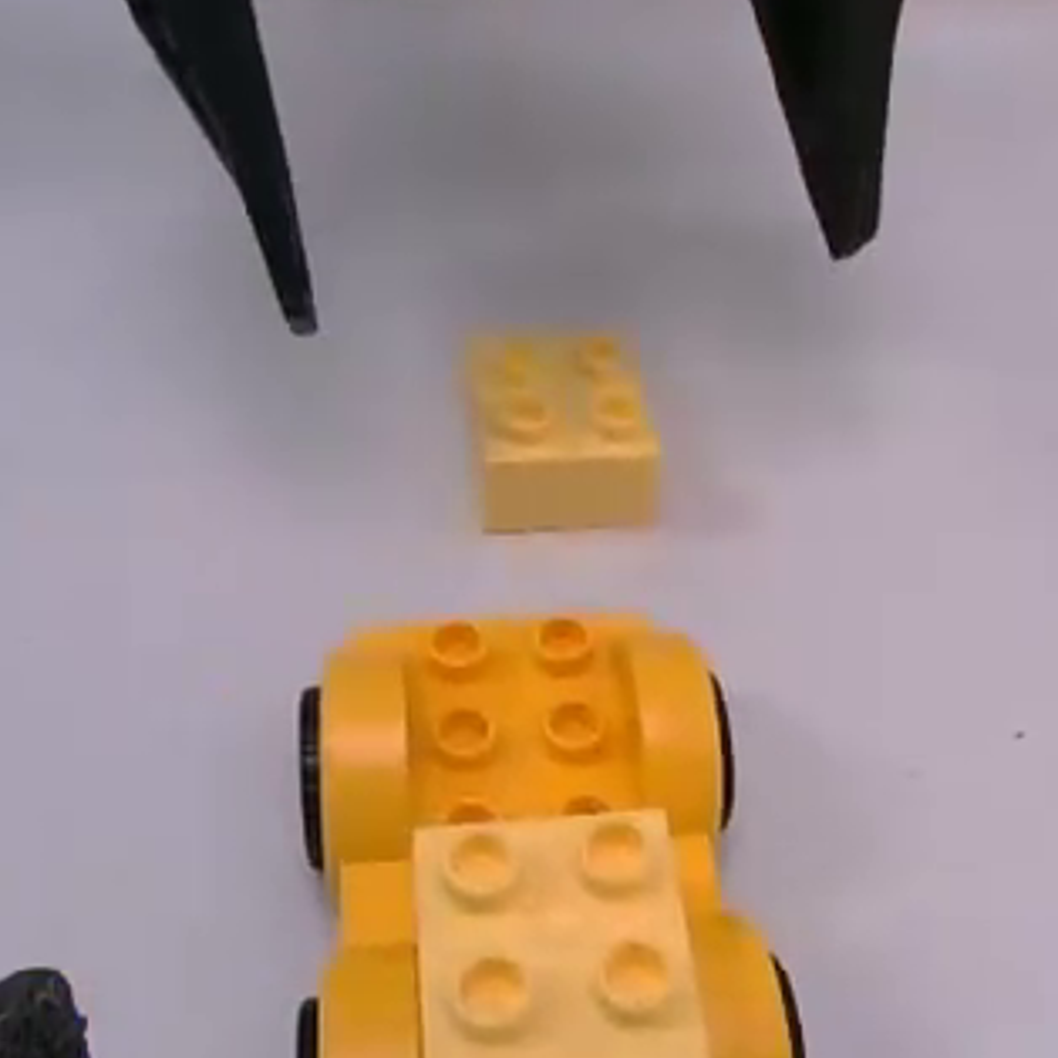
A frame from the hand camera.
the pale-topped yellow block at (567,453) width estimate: 3 cm
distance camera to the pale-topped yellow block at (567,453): 24 cm
